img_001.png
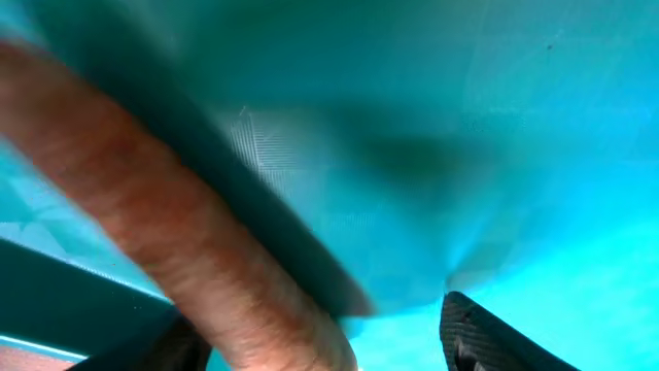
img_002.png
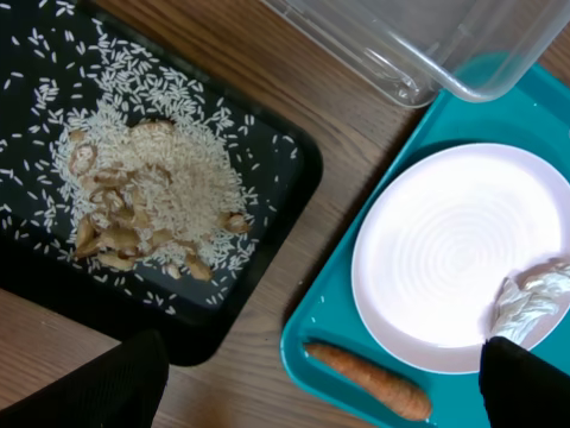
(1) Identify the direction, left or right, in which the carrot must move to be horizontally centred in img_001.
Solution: right
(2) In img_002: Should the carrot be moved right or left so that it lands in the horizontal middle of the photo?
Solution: left
